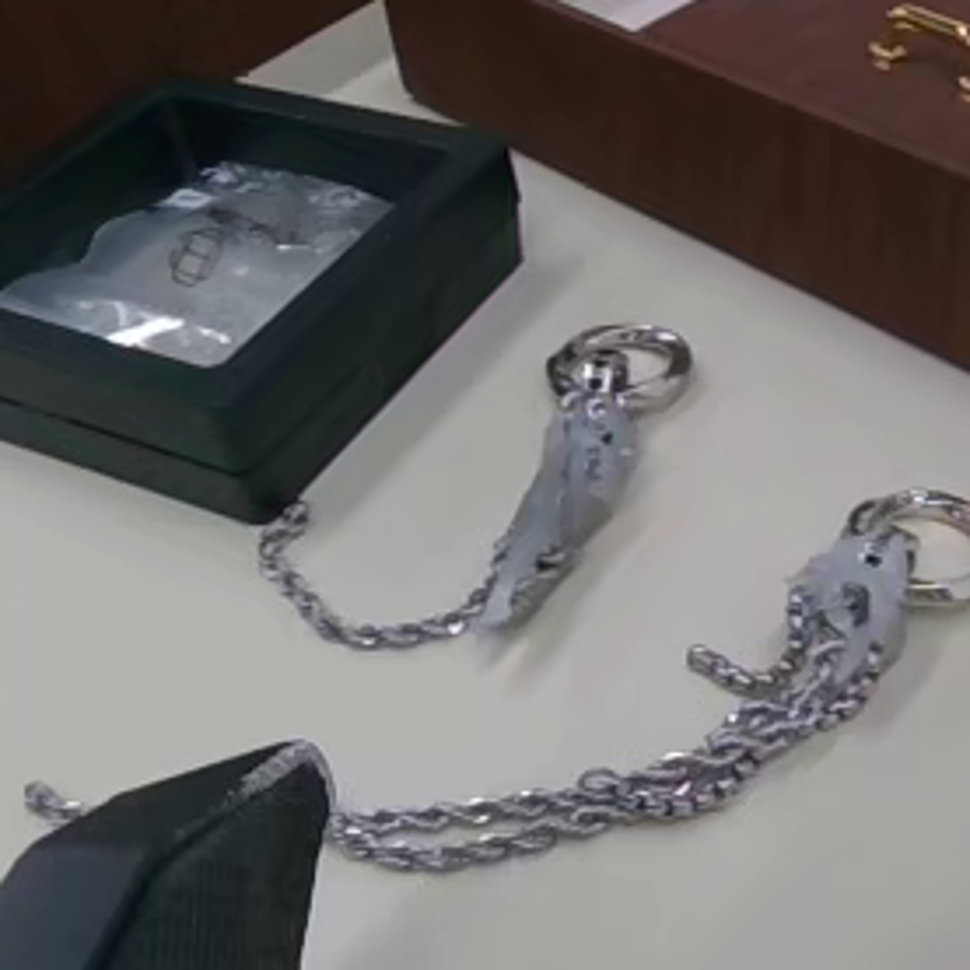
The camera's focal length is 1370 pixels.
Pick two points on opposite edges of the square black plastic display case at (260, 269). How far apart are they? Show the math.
Actual span ≈ 8.0 cm
Edges: (4, 436), (471, 133)
Span in pixels = √((471 - 4)² + (436 - 133)²) = 557 px
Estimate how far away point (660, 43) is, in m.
0.198
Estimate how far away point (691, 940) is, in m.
0.136
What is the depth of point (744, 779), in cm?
14.9
